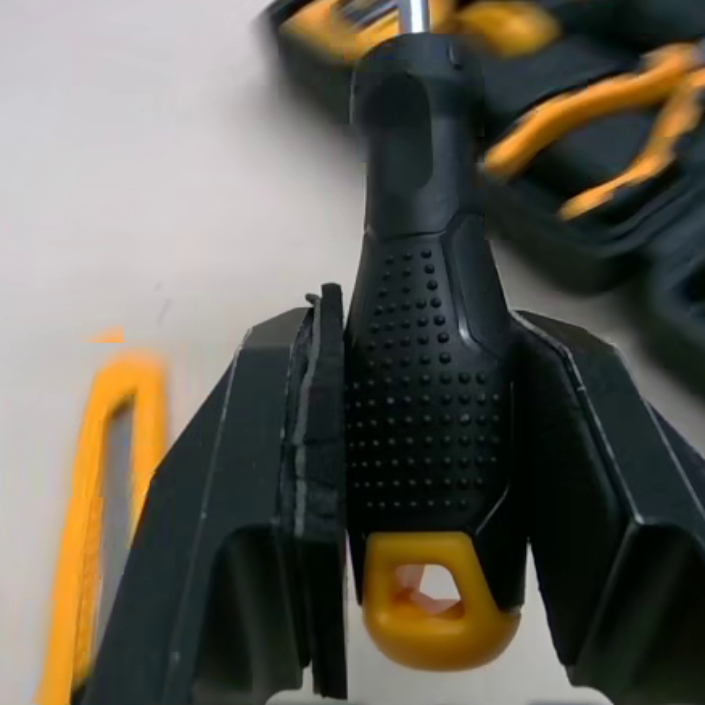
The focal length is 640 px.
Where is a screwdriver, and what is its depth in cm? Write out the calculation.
Location: (430, 337)
Opposite edges: (346, 330), (511, 321)
Apparent span = √((511 − 346)² + (330 − 321)²) = 165 px
Real span ≈ 2.1 cm
Depth = focal length × real span / apparent span = 640 × 2.1 / 165 = 8.1 cm
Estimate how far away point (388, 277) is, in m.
0.083
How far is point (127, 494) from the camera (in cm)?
20.8
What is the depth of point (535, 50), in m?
0.287
